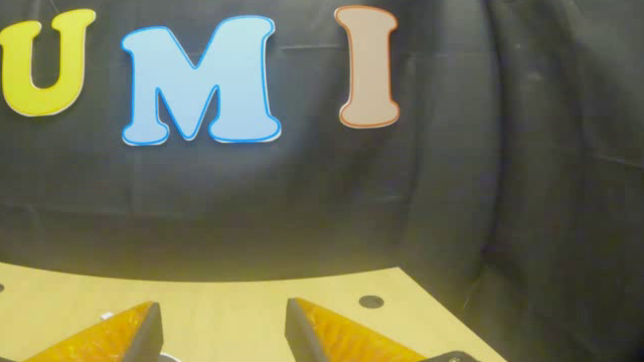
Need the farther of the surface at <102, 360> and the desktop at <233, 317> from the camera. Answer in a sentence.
The desktop at <233, 317> is the more distant one.
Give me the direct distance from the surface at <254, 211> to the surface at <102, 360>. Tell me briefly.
Straight line: 0.64 m.
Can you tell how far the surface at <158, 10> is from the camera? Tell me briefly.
About 0.59 m.
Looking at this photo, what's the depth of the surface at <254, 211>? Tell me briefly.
0.71 m or so.
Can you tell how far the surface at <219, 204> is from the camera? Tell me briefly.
Approximately 0.69 m.
